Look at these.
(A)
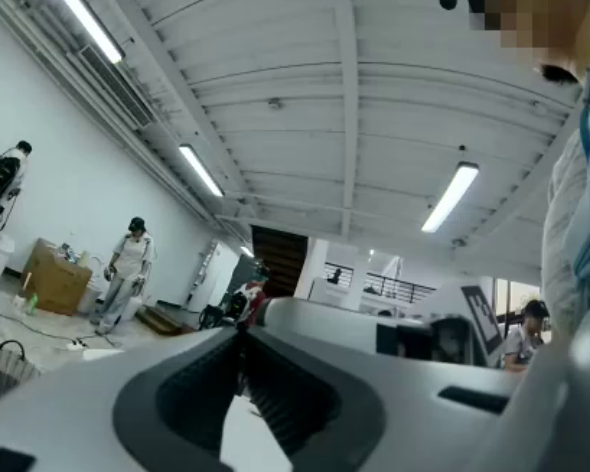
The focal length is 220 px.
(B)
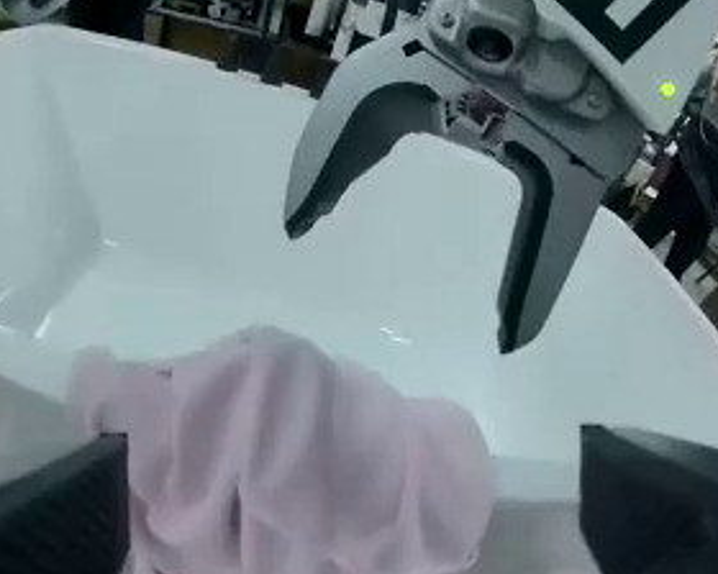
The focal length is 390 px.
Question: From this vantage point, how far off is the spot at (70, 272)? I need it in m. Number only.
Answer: 0.80

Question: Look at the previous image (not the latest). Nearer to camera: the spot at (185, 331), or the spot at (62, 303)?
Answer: spot at (62, 303)

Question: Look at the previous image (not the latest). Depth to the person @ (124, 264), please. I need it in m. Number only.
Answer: 2.11

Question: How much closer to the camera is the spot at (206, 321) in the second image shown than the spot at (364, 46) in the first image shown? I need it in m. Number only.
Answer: 0.40

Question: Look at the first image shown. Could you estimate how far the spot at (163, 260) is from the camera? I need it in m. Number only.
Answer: 4.01

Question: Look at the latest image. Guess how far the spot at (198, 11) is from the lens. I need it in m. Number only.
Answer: 2.35

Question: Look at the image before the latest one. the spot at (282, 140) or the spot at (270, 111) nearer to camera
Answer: spot at (270, 111)

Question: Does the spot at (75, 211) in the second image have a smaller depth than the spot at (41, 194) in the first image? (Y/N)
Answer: Y

